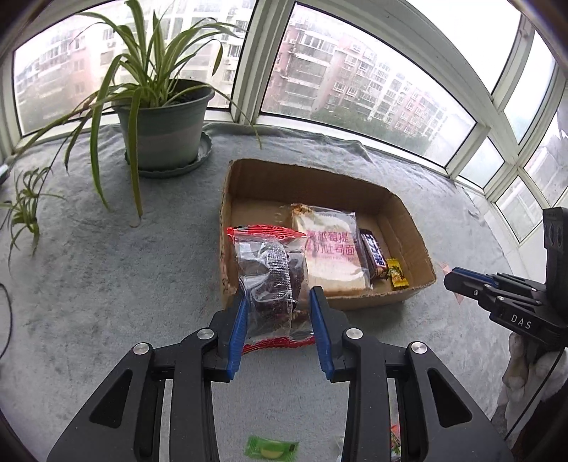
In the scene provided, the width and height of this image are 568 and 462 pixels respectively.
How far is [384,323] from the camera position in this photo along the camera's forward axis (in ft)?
0.78

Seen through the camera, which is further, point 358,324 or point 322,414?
point 358,324

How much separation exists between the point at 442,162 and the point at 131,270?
3.505 ft

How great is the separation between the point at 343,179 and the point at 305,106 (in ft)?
0.95

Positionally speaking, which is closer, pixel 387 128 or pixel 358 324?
pixel 358 324

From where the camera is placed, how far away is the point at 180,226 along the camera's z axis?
245 millimetres

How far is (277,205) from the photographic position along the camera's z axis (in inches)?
11.80

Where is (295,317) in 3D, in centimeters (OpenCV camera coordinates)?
(0.9, 4.5, 11.4)

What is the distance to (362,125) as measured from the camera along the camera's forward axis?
1.749 ft

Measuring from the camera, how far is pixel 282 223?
11.05 inches

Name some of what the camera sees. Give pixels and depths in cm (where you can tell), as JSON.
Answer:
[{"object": "potted spider plant", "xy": [163, 120], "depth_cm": 21.0}, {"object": "green candy", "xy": [271, 446]}]

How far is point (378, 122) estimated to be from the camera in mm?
529

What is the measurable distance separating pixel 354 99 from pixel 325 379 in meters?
0.59

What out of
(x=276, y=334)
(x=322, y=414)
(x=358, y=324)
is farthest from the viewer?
(x=358, y=324)

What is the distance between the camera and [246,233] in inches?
5.22

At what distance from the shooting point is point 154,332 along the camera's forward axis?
0.17 metres

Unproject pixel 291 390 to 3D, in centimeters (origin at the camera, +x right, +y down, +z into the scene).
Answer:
(1.1, 14.6, 17.0)

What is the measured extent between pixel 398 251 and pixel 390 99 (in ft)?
1.50
